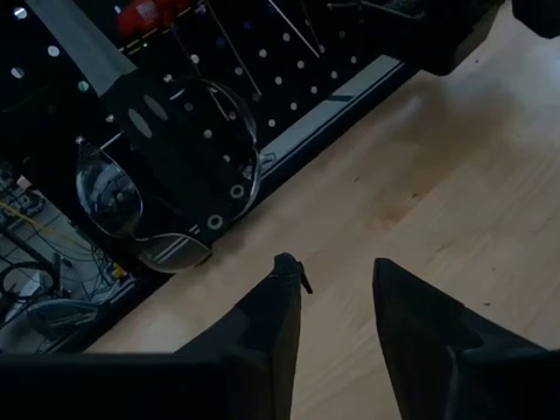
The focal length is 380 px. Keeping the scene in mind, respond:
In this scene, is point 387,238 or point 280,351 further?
point 387,238

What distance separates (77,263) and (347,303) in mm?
3000

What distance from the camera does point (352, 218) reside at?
310mm

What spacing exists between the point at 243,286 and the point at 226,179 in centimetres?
10.1

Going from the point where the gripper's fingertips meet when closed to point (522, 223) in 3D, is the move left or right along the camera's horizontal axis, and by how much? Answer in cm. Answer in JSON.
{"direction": "right", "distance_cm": 13.0}

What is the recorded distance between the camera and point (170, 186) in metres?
0.312

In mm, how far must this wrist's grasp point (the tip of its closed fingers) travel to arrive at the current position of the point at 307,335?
151

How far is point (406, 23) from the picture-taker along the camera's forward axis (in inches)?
13.22

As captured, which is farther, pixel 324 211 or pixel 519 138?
pixel 324 211

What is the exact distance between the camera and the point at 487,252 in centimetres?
21.7

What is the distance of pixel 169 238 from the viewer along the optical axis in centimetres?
33.9

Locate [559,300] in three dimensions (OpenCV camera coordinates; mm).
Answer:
(137, 44, 175)

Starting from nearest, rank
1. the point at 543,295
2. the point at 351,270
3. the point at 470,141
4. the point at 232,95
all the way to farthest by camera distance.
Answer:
the point at 543,295 → the point at 351,270 → the point at 470,141 → the point at 232,95

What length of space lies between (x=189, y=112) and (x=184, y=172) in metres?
0.089

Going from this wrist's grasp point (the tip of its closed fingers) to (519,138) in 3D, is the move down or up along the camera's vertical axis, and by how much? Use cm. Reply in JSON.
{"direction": "up", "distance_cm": 7.4}

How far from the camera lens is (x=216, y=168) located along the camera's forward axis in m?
0.347

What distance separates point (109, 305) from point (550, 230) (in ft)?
1.254

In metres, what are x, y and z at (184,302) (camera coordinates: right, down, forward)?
(-0.087, 0.085, 0.352)

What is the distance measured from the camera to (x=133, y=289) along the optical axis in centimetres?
38.8

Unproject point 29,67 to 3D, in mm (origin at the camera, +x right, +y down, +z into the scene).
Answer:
(-201, -115, 314)

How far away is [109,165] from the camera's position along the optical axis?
314 mm

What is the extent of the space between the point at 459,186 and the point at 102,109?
1.006 feet

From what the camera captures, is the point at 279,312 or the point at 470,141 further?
the point at 470,141

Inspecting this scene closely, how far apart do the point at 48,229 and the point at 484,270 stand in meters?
3.240

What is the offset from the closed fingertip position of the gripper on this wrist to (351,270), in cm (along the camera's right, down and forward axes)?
(3.5, 2.3, 15.9)

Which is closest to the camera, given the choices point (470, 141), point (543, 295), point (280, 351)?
point (280, 351)

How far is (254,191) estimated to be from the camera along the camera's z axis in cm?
37.7
